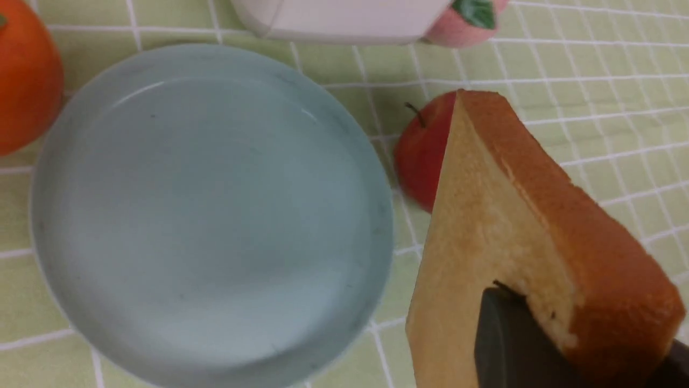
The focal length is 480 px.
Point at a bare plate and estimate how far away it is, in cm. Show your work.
Position in the image: (204, 205)
Opposite edges: (30, 216), (392, 216)
Size in the image = 392 - 30 = 362 px
True size ~ 18.8 cm
Distance from the camera = focal length * true size / size in the image = 480 * 18.8 / 362 = 24.9 cm
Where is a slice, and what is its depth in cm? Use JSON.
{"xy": [500, 231], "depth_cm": 11.6}
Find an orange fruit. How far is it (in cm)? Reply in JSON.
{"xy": [23, 75], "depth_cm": 18.8}
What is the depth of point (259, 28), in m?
0.285
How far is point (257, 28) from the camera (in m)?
0.287
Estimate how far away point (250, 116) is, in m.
0.282
